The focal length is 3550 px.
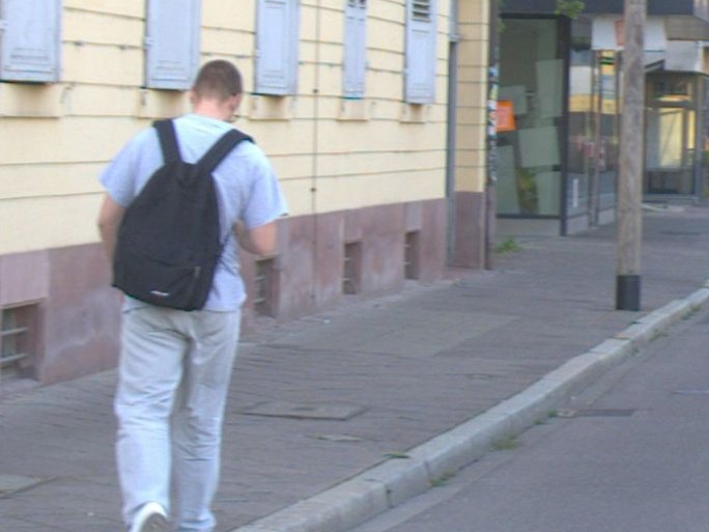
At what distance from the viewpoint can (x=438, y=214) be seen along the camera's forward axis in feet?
107

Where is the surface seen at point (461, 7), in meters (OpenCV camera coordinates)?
(0.98, -2.36, 32.63)

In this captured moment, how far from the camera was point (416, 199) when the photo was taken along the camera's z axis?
102ft

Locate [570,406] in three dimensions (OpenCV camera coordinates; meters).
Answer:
(1.25, 0.81, 20.57)

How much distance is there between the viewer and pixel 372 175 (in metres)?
29.1

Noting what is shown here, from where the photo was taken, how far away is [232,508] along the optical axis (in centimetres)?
1231

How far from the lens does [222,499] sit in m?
12.3

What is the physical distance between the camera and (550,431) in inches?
735

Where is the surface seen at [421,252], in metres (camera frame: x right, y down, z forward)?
(0.60, -0.12, 31.77)

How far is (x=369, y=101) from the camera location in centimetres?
2872

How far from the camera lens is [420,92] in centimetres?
3162

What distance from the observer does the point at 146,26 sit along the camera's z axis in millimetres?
21013
